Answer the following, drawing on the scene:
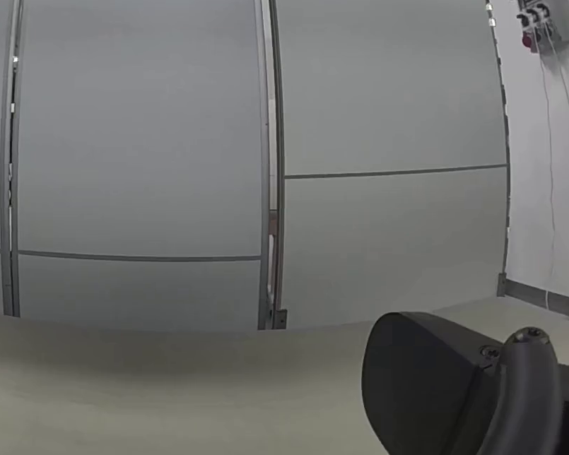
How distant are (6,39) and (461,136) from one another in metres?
2.01

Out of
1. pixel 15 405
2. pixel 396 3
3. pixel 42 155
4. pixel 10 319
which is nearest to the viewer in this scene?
pixel 15 405

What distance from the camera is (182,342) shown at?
106.4 centimetres

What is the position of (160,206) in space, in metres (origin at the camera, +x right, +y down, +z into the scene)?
(-0.454, -0.071, 1.434)

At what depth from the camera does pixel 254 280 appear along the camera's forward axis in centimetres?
156.9

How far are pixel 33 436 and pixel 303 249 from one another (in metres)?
1.18

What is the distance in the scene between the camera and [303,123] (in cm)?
153.1

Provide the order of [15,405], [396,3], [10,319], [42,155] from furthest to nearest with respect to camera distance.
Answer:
[396,3] → [42,155] → [10,319] → [15,405]

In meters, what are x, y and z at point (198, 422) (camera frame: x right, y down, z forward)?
(-0.131, 0.374, 0.713)

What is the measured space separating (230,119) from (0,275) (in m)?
1.10

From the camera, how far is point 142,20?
4.310 feet

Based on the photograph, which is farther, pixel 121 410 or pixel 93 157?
pixel 93 157

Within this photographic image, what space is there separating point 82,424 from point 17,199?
103.9 centimetres

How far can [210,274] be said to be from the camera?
1520 mm

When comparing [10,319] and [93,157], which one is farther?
[93,157]

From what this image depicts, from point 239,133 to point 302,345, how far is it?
80.1cm

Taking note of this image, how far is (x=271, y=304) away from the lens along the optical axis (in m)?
1.61

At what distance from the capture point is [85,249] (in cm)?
138.5

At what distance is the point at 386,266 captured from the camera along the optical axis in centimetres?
170.8

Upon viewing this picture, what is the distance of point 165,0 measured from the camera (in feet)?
4.35

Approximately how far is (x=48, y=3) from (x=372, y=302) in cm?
181.5

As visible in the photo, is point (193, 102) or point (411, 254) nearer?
point (193, 102)

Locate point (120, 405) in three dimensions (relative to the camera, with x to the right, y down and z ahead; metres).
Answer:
(-0.288, 0.368, 0.718)
